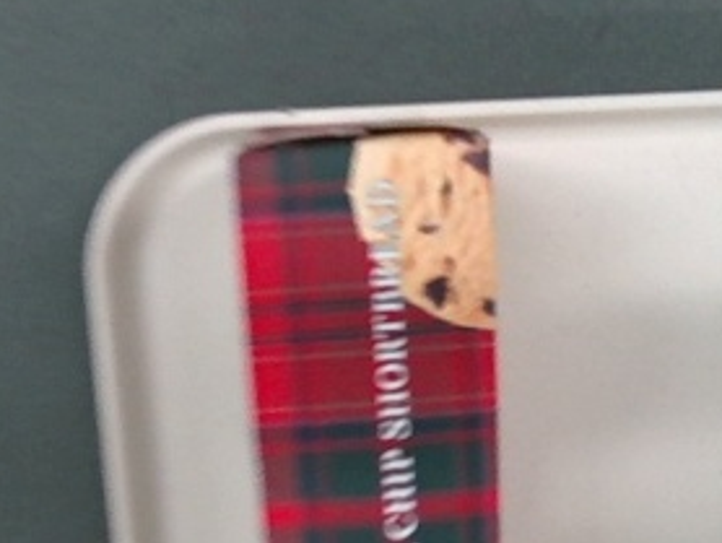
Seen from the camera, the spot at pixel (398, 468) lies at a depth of 14.9 cm.
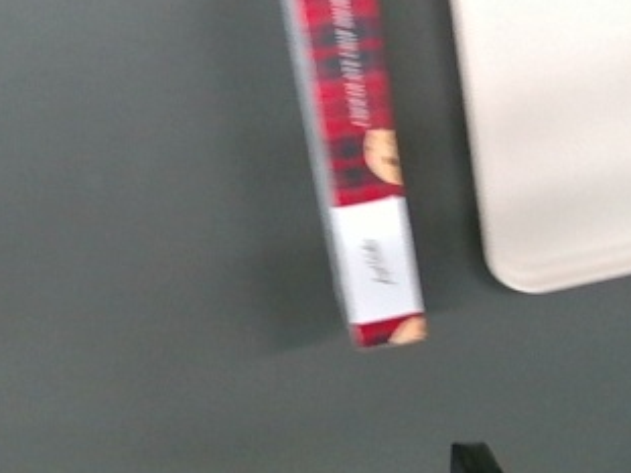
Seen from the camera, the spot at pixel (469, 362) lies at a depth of 57.8 cm.
